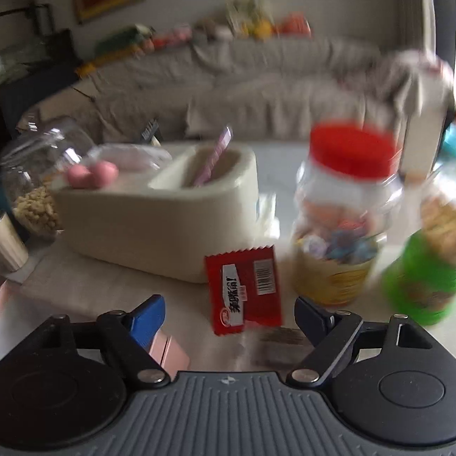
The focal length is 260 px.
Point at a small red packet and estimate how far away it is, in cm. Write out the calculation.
Position in the image: (243, 277)
Opposite edges: (238, 251), (247, 320)
Span in the image = sqrt((247 - 238)^2 + (320 - 251)^2) = 70 px
Physical span ≈ 6.5 cm
Distance from the camera = focal length * physical span / span in the image = 260 * 6.5 / 70 = 24.1 cm
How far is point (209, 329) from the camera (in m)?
0.231
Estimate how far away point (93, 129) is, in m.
1.365
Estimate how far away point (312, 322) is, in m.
0.106
